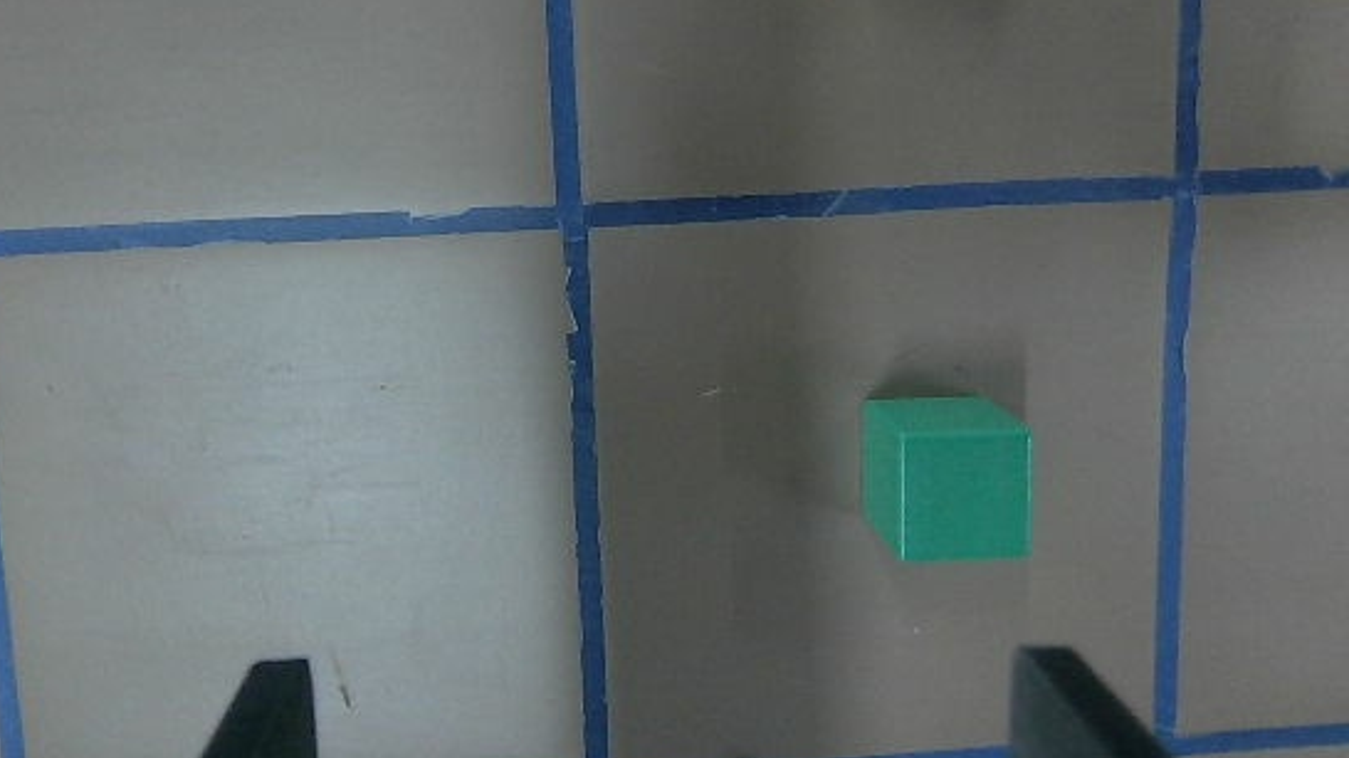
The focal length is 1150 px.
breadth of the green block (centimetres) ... 6
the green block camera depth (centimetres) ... 41
